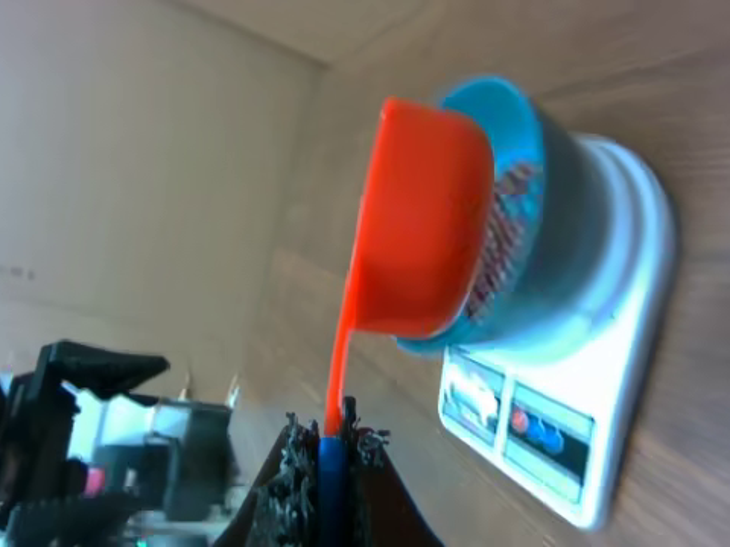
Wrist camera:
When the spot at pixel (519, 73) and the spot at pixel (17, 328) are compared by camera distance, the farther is the spot at pixel (17, 328).
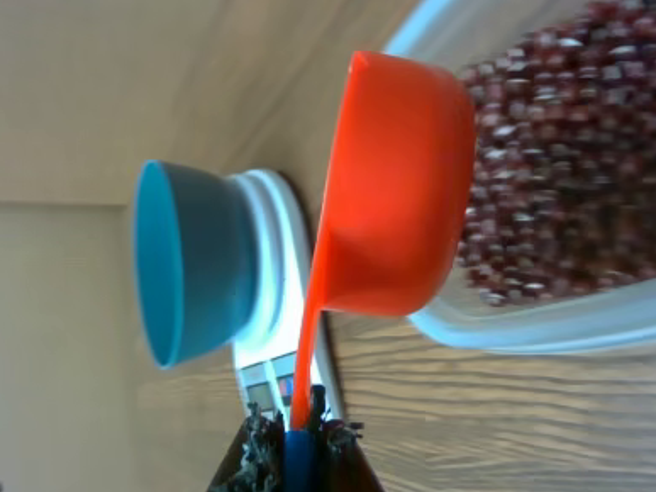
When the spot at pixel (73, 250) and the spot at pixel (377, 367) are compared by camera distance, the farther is the spot at pixel (73, 250).
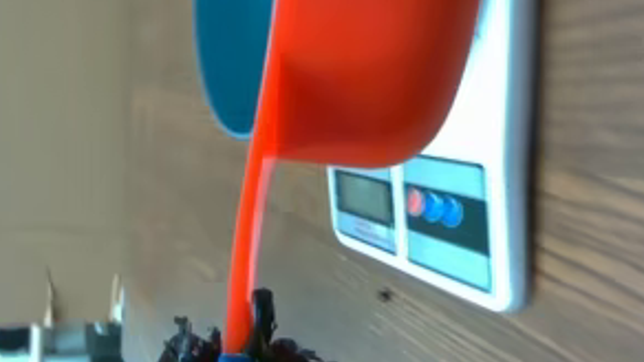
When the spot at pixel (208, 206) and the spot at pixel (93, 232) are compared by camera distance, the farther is the spot at pixel (93, 232).
